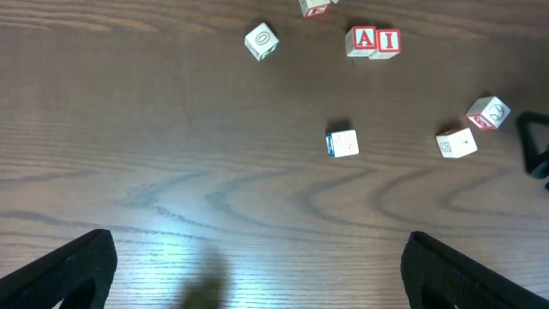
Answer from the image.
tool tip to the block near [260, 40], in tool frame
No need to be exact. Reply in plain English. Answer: About 6 millimeters to the right, 9 millimeters up and 323 millimeters forward.
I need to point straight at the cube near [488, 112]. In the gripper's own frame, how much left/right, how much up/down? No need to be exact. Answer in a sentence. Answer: The sideways and vertical offset from the gripper's axis to the cube near [488, 112] is 297 millimeters to the right and 76 millimeters down.
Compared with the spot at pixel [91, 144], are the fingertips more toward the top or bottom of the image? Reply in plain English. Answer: The fingertips are nearer the bottom of the image than the spot at pixel [91, 144].
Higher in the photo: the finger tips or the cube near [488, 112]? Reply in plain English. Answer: In the photo, the cube near [488, 112] appears higher than the finger tips.
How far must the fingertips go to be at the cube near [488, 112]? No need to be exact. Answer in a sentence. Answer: I'd put it at 429 millimeters.
